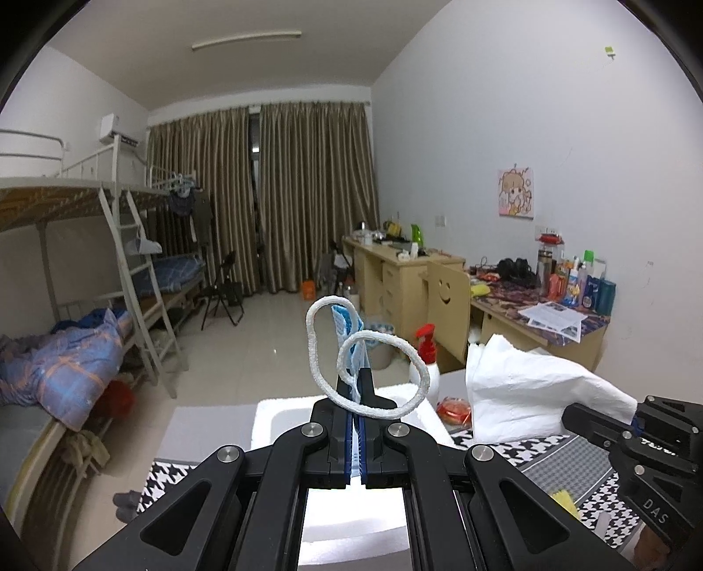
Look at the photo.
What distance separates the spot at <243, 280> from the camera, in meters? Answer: It's 3.58m away.
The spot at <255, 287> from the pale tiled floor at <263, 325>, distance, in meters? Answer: Approximately 1.17m.
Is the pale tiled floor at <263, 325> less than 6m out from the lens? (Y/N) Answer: Y
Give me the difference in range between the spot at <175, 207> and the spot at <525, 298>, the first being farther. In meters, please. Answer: About 1.17m further away.
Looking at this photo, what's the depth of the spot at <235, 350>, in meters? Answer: I'd estimate 2.21m.
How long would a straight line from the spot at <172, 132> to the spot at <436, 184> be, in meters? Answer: About 3.66m.
